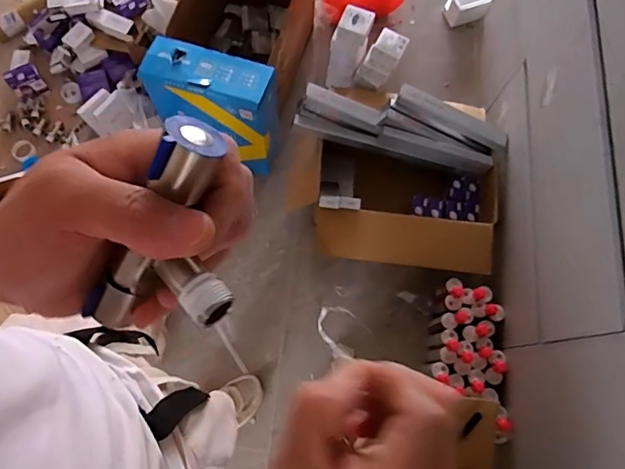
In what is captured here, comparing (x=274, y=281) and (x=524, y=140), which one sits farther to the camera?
(x=274, y=281)

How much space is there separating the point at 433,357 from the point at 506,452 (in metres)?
0.277

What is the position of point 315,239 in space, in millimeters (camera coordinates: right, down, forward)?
(7, 14, 1471)

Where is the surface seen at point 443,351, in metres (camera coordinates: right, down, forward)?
(0.345, 0.309, 1.307)

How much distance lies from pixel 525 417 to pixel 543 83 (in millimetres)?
835

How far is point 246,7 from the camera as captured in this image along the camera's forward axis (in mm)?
1690

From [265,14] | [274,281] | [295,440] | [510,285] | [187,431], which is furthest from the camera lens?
[265,14]

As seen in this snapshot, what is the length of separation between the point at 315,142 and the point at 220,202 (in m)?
1.260

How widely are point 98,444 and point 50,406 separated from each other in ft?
0.177

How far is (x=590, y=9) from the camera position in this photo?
3.563 ft

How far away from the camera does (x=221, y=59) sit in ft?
4.170

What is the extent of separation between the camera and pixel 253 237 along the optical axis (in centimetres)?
146.5

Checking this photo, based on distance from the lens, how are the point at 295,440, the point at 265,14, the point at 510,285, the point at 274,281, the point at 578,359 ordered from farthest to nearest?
the point at 265,14 → the point at 274,281 → the point at 510,285 → the point at 578,359 → the point at 295,440

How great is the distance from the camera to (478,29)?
1.847 metres

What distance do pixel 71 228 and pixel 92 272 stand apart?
4.5 centimetres

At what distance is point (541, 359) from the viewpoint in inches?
48.47

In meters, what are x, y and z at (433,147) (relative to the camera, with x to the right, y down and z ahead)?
(0.351, -0.252, 1.406)

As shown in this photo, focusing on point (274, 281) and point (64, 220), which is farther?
point (274, 281)

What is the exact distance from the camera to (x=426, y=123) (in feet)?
4.590

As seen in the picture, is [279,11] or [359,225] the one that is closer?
[359,225]

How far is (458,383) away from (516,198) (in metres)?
0.513

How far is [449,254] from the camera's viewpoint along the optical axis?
133.8 centimetres

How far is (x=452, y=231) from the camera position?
4.395ft
